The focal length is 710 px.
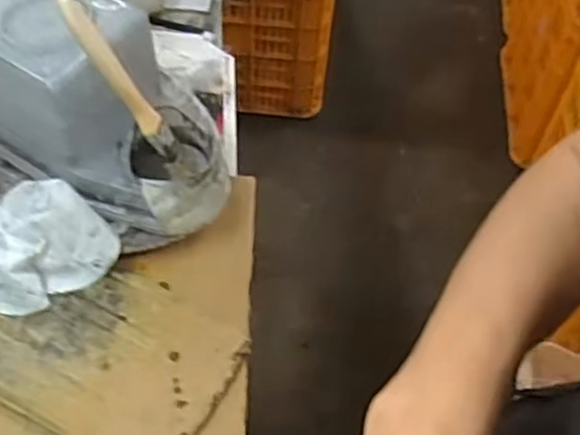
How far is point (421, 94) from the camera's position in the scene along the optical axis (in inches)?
71.34

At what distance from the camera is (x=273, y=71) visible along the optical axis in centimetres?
160.6

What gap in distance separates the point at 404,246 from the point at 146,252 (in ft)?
3.211

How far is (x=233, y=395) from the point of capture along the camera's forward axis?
458 mm

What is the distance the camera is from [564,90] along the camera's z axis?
1437mm

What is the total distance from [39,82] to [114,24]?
65 mm

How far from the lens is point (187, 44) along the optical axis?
69.8 centimetres

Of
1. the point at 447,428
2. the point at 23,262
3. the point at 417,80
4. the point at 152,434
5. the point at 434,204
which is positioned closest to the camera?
the point at 447,428

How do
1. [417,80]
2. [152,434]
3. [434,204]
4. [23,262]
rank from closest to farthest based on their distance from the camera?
[152,434] → [23,262] → [434,204] → [417,80]

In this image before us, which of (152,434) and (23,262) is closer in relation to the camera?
(152,434)

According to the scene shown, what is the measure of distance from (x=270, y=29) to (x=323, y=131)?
275 mm

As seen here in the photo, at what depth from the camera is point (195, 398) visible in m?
0.451

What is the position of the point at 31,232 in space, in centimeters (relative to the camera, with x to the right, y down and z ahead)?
(-18.1, 1.0, 48.0)

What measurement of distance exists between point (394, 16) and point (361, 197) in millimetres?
553

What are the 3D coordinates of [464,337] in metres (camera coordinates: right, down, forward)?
(0.081, 0.057, 0.340)

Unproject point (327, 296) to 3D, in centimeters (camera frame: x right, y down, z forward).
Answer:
(6.9, 15.5, 138.0)

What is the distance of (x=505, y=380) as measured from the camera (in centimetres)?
31.6

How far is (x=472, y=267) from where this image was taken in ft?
1.264

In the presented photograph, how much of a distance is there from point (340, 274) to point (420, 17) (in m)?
0.808

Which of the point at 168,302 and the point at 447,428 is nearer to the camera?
the point at 447,428

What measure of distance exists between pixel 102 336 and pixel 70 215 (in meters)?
0.087

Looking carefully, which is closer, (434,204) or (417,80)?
(434,204)

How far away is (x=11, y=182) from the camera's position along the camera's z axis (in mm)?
559
